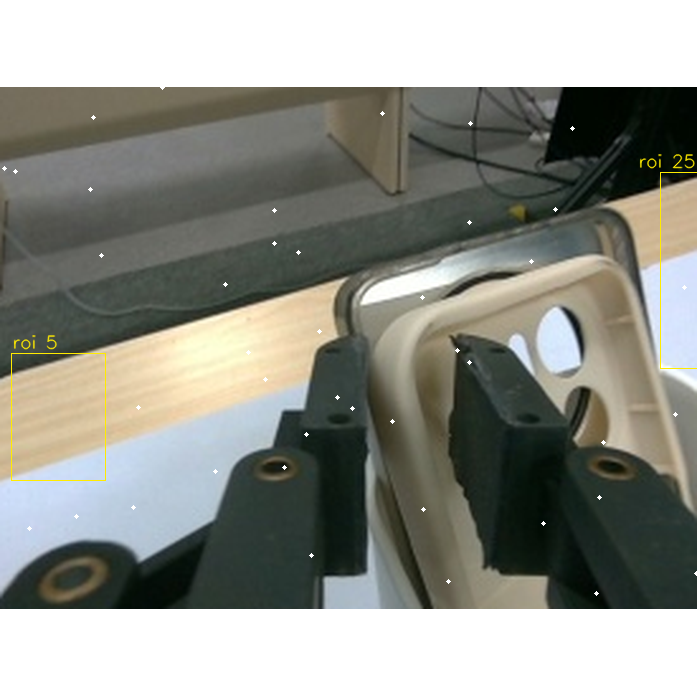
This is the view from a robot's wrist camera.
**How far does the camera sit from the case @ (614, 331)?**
About 12.9 cm

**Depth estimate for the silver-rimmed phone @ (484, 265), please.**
About 10.8 cm

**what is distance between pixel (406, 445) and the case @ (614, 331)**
About 7.0 cm

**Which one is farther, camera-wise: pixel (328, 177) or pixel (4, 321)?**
Pixel (328, 177)

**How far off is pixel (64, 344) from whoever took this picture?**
About 132.2 cm

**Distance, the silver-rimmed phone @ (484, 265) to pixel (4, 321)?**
About 156.3 cm

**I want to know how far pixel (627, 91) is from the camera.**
About 129.7 cm

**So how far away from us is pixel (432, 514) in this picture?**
About 9.0 cm

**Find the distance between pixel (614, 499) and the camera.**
About 6.2 cm

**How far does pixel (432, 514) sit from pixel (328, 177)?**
About 186.6 cm

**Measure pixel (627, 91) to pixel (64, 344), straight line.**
About 148.6 cm

